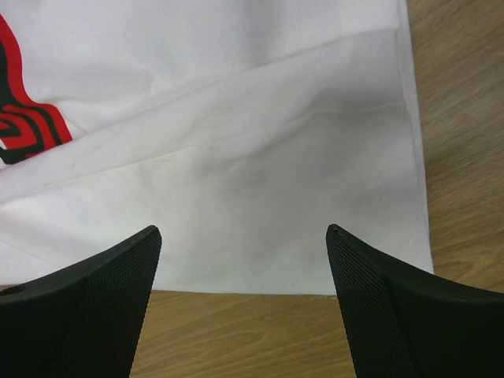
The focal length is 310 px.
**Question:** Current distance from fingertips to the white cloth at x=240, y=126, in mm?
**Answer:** 61 mm.

